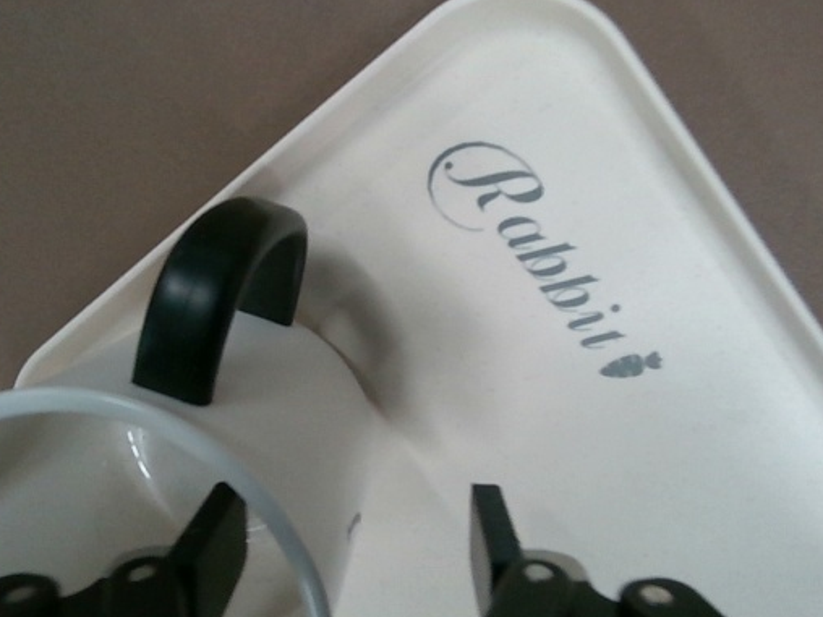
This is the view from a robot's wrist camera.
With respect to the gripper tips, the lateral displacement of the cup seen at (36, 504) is 7.8 cm left.
